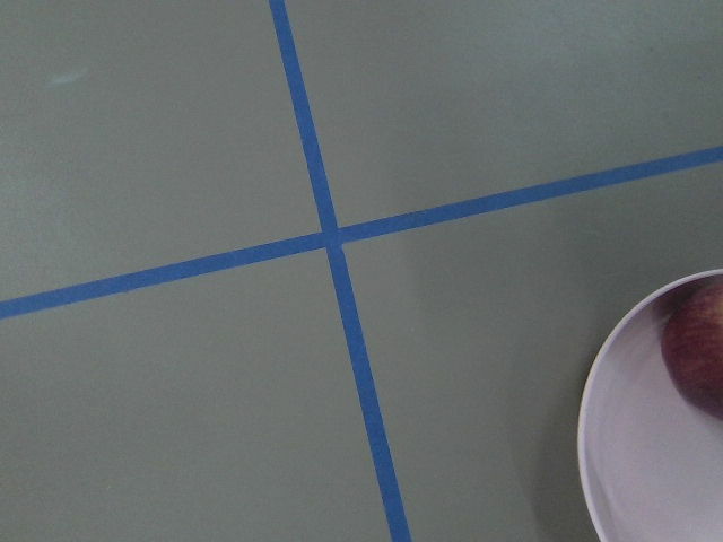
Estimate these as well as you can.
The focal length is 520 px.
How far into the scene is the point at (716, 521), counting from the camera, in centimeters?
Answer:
Looks like 28cm.
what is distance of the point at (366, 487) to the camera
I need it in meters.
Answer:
Somewhere near 0.29m.
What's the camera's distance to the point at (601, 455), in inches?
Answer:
It's about 11in away.
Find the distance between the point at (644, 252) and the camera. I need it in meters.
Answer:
It's about 0.32m away.
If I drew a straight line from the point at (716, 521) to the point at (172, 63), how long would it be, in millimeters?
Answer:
Around 418mm, point to point.
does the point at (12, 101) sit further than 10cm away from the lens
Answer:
Yes
